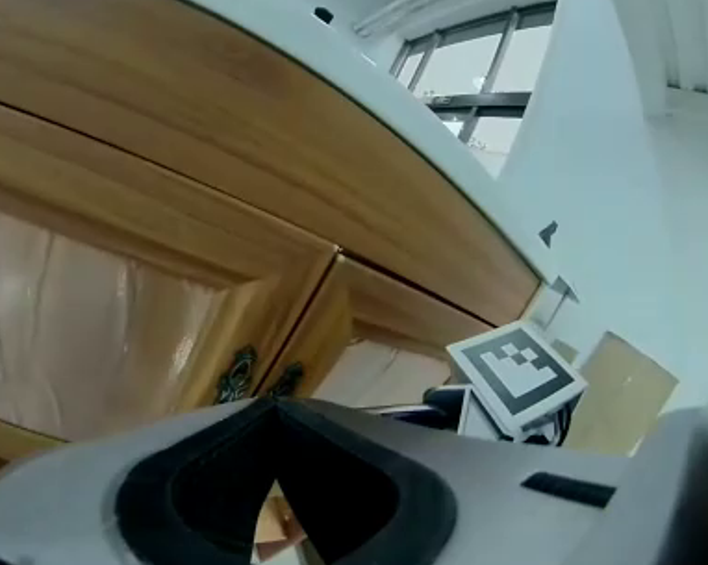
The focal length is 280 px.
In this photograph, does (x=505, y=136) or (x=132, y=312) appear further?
(x=505, y=136)

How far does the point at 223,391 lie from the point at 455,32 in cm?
618.6

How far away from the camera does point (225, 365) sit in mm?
157

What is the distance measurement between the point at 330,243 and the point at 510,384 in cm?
12.7

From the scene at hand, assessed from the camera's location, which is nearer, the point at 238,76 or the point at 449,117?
the point at 238,76

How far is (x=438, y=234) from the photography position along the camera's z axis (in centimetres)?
19.4

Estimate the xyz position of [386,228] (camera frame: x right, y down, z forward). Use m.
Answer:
(0.020, -0.032, 0.170)

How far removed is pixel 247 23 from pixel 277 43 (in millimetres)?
16

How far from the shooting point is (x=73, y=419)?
12.3cm

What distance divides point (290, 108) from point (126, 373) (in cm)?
17.7

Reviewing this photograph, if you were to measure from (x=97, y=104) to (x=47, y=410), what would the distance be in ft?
0.669

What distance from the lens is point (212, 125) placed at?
97mm

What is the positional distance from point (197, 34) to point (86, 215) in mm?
95

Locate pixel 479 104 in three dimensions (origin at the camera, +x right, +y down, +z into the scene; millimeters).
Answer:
(1746, -2226, 3283)

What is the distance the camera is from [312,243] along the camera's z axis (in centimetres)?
14.9

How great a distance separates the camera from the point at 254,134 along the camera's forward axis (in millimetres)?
109

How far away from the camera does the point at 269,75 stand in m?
0.100

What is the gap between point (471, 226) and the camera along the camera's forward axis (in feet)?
0.687

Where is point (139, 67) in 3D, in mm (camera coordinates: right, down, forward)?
(-80, -87, 71)

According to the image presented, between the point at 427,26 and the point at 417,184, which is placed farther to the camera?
the point at 427,26

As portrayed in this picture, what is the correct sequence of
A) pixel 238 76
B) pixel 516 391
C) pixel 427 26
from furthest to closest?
pixel 427 26 → pixel 516 391 → pixel 238 76

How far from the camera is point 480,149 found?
326.7 cm

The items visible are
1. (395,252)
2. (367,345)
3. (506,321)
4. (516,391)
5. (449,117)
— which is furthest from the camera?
(449,117)
